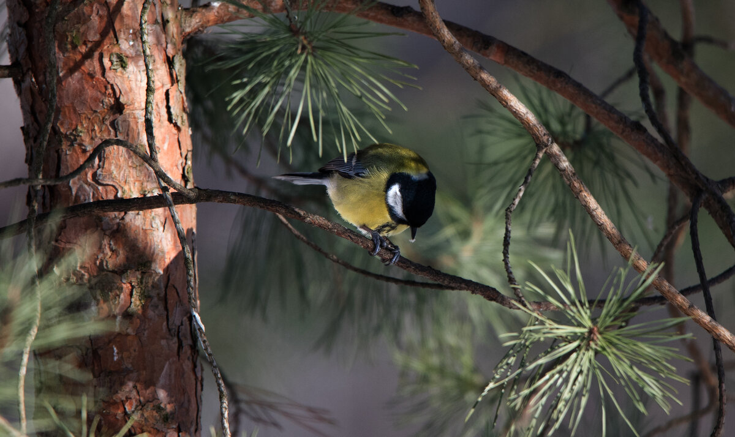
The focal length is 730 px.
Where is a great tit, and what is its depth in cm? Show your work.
Location: (377, 191)
Edges: (275, 177), (433, 206)
Apparent size = √((433 − 275)² + (206 − 177)²) = 161 px
Real size ≈ 11.8 cm
Depth = focal length × real size ÷ apparent size = 730 × 11.8 ÷ 161 = 53.5 cm
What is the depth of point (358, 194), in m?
0.541
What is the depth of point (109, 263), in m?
0.356
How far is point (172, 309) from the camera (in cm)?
36.6
